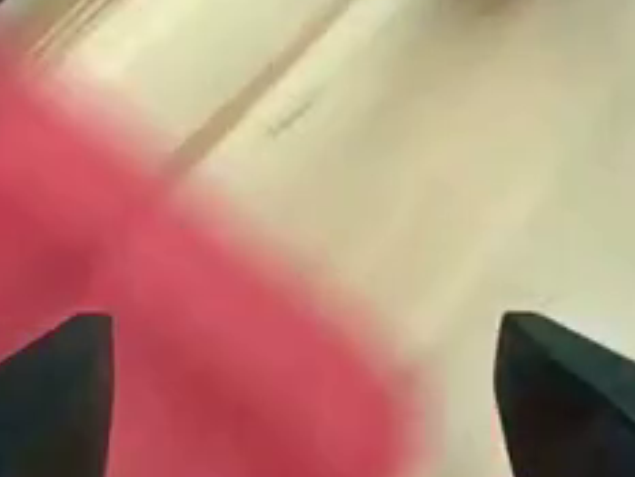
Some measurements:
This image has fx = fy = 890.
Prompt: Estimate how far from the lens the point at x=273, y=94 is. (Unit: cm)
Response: approximately 28.6 cm

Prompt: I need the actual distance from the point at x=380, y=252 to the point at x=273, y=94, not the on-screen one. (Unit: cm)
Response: approximately 6.4 cm

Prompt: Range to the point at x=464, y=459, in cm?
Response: approximately 24.3 cm

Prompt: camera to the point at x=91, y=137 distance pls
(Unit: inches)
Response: approximately 10.7 in

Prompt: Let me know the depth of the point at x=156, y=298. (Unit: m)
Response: approximately 0.253 m

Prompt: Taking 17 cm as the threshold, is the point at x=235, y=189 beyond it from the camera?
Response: yes

